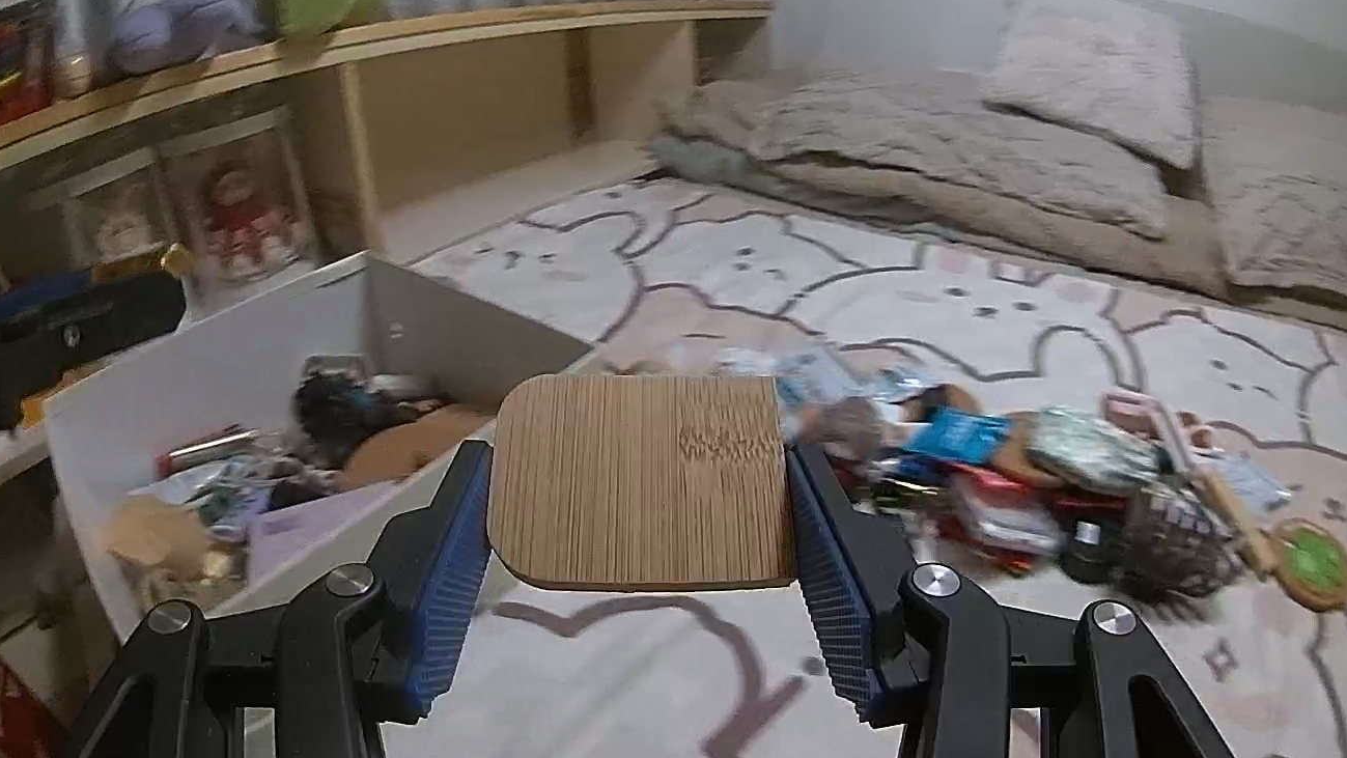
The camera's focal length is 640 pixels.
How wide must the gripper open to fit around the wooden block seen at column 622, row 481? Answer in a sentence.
For the wooden block seen at column 622, row 481, the width is 5.3 cm.

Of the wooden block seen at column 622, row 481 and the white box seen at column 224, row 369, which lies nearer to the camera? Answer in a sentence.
Of the white box seen at column 224, row 369 and the wooden block seen at column 622, row 481, the one nearer the lens is the wooden block.

